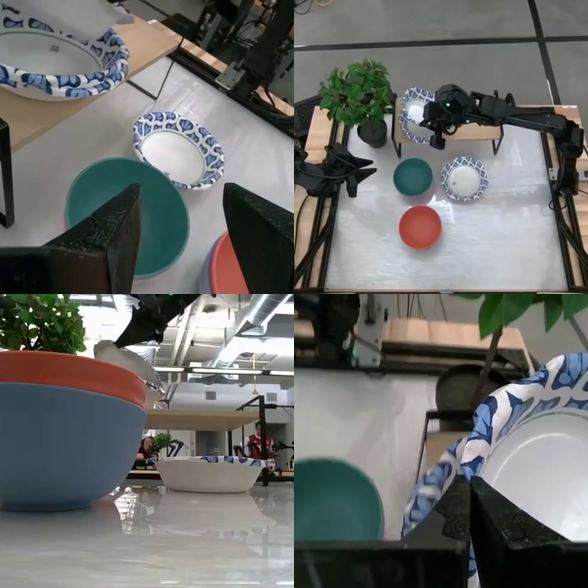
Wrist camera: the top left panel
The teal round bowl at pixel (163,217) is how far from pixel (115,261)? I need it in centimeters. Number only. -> 29.3
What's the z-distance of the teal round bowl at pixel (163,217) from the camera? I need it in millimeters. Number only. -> 350
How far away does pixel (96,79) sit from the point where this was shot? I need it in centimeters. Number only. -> 26.1
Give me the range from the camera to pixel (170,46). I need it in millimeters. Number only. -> 489
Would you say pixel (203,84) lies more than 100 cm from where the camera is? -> No.
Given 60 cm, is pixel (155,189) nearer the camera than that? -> Yes.
